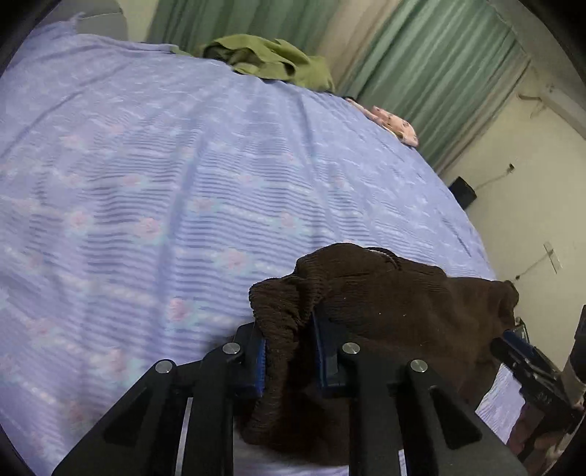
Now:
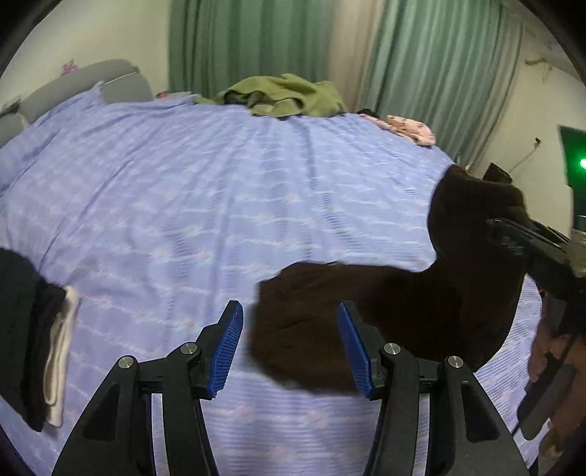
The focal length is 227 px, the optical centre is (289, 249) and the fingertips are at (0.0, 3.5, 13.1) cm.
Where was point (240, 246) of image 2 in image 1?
[210, 217]
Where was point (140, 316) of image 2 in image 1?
[40, 334]
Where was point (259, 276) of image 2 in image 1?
[243, 274]
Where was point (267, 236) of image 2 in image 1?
[255, 206]
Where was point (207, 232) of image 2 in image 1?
[162, 187]
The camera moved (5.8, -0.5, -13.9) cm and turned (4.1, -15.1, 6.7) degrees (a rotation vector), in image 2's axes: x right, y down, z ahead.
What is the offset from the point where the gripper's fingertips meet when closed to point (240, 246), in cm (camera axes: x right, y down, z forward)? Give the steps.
In image 1: (210, 217)
Lens distortion: small
Corrected for the turn = (210, 217) rotated by (-4.1, 15.1, -6.7) degrees = (271, 240)
Parallax in x = 271 - 240 = 31 px
Pixels from centre = 271 - 289 = -18 px
Depth = (focal length × move right - pixels from centre × move ahead) / parallax = (227 × 5.8 - (-18) × (-13.9)) / 31 = (1316.6 - 250.2) / 31 = 1066.4 / 31 = 34.4 cm
Right of the camera ≈ -7.7 cm
Down from the camera ≈ -0.4 cm
Offset = (right, down, depth) - fingertips = (-7.7, -0.4, 34.4) - (0.0, 3.5, 13.1) = (-7.7, -3.9, 21.3) cm
Is that point where the fingertips would close? no
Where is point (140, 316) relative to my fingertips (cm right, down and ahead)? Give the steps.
In image 1: (40, 334)
Lens distortion: too large to triangulate
Depth by eye ≈ 25.4 cm
Right of the camera ≈ -20.7 cm
Down from the camera ≈ 9.4 cm
Offset = (right, down, depth) - fingertips = (-20.7, 9.4, 25.4) - (0.0, 3.5, 13.1) = (-20.7, 5.9, 12.3) cm
Is that point where the fingertips would close? no
